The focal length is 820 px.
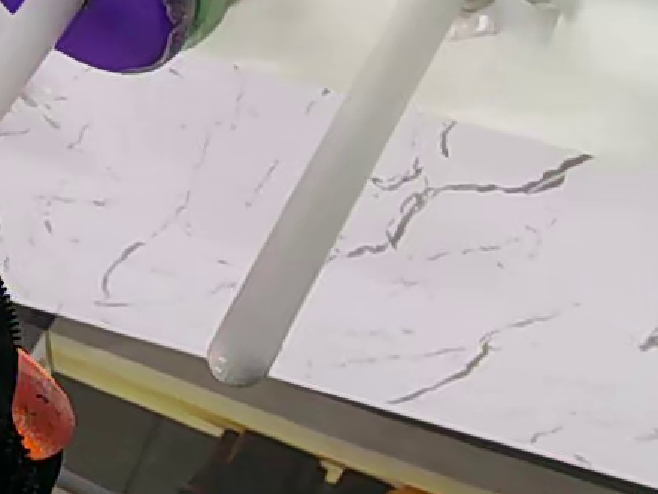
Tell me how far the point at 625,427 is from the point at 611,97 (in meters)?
0.213

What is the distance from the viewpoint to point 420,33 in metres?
0.151

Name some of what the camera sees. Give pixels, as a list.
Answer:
- orange ring [38,412]

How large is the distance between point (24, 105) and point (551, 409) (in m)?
0.258

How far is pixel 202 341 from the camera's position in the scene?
0.493 meters

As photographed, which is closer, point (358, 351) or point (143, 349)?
point (358, 351)

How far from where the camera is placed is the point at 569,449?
1.274ft

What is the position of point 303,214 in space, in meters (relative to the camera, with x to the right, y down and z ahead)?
(-0.005, -0.005, 0.132)

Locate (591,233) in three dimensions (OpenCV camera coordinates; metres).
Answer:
(0.074, -0.003, 0.265)

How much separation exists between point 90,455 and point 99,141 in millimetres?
490

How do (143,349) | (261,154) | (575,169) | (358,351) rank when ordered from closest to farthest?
(575,169) < (261,154) < (358,351) < (143,349)

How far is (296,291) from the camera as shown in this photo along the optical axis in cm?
12.7

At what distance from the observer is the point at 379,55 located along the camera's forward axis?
14.9cm

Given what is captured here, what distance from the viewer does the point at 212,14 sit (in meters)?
0.175

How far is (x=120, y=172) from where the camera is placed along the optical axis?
1.180 ft

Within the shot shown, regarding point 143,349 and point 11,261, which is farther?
point 143,349

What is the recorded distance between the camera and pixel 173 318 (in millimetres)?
481

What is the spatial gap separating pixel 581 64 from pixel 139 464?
2.127 ft
